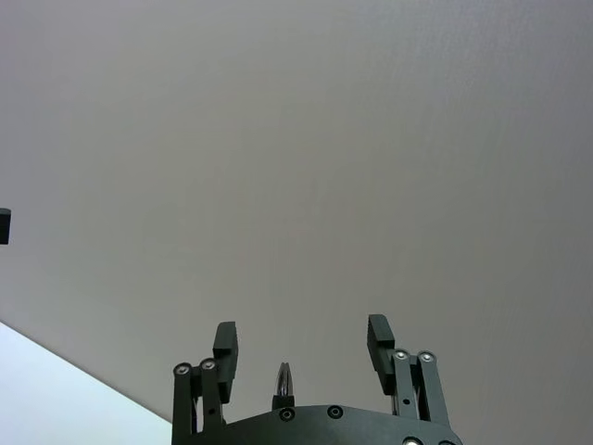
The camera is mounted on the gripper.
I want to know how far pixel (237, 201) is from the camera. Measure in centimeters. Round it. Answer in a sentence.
Relative to the camera, pixel (237, 201) sits at a depth of 32 cm.
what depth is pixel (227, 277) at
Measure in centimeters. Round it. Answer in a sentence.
Seen from the camera, pixel (227, 277) lies at a depth of 32 cm.
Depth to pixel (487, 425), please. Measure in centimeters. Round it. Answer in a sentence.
Along the camera's viewing axis, pixel (487, 425) is 25 cm out.
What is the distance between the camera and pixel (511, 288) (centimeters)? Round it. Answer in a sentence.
Pixel (511, 288) is at a depth of 24 cm.
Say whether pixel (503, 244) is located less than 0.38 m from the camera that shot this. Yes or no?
Yes.
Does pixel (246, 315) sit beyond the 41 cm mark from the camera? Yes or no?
No.
